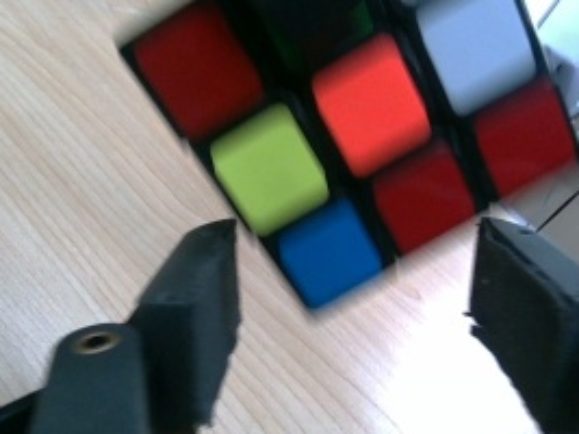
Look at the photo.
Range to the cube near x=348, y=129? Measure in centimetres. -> 9.4 cm.
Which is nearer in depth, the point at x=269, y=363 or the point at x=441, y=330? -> The point at x=269, y=363.
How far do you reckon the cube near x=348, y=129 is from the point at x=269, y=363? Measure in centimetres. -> 13.3 cm.
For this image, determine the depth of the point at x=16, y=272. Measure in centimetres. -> 18.0 cm.
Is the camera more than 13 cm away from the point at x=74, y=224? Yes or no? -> Yes.
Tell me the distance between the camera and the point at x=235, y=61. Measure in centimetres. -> 9.6 cm.
